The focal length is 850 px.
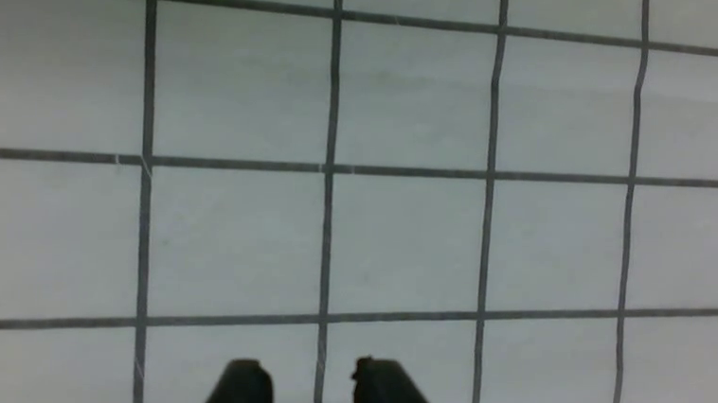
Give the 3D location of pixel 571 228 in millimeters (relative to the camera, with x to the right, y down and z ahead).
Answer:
(63, 8, 260)

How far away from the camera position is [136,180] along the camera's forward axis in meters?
0.207

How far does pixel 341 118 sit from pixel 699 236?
5.01 inches

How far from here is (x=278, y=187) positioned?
0.222m

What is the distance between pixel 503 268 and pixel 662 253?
5.7cm

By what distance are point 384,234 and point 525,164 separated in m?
0.048

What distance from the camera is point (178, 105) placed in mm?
210

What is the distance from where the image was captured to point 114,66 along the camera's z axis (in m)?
0.203

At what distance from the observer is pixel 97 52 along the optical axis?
0.201 metres

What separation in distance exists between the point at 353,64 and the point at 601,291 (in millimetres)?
105

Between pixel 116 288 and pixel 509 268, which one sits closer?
pixel 116 288

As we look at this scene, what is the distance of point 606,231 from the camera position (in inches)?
10.42

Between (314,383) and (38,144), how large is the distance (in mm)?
96

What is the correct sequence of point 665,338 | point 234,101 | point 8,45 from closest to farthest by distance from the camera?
point 8,45 < point 234,101 < point 665,338

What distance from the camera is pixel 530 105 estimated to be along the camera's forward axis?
0.250 m

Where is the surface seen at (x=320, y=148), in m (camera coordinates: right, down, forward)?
(-0.010, -0.014, 0.226)

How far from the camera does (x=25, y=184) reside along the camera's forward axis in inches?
7.74

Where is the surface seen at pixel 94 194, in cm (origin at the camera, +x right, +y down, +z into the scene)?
(-6.4, -0.2, 20.3)

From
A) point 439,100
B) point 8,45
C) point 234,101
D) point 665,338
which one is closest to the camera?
point 8,45

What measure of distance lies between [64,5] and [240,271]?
0.078 m

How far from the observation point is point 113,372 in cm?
20.9

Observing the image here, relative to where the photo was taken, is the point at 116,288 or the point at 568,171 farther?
the point at 568,171
